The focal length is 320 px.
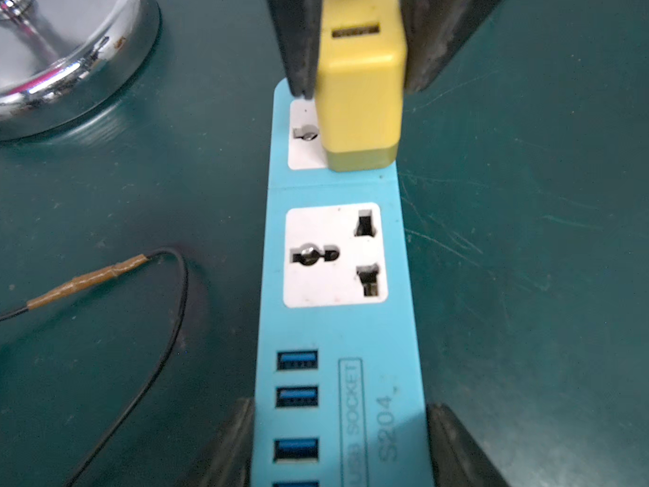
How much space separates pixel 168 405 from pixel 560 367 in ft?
0.473

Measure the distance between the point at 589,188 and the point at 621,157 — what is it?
0.023 metres

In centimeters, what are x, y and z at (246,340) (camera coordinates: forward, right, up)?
(12.6, -3.0, -3.6)

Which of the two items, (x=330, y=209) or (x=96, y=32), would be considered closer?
(x=330, y=209)

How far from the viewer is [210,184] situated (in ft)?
0.515

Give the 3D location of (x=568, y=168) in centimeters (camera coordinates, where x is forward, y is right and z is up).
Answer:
(13.5, 11.0, 3.2)

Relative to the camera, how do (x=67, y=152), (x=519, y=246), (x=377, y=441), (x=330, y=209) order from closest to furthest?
(x=377, y=441)
(x=330, y=209)
(x=519, y=246)
(x=67, y=152)

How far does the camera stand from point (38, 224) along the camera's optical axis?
0.532 ft

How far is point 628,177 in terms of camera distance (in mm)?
130

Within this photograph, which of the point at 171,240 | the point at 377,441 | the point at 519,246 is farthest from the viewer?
the point at 171,240

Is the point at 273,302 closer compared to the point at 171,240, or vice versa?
the point at 273,302

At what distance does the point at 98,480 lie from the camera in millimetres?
115

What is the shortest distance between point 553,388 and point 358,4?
12.8 centimetres

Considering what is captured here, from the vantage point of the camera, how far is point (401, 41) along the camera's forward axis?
0.243ft

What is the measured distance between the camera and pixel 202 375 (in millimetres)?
124

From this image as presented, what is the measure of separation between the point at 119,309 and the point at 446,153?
158 mm

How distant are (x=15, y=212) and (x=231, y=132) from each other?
4.44 inches

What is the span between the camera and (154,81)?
0.628ft

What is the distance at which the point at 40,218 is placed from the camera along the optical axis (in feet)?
0.537

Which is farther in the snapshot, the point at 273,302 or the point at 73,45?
the point at 73,45

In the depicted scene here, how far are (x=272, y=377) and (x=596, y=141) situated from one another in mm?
169

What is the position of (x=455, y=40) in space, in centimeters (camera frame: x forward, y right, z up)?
(6.6, 2.8, 4.1)

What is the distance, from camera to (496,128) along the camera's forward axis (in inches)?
5.82
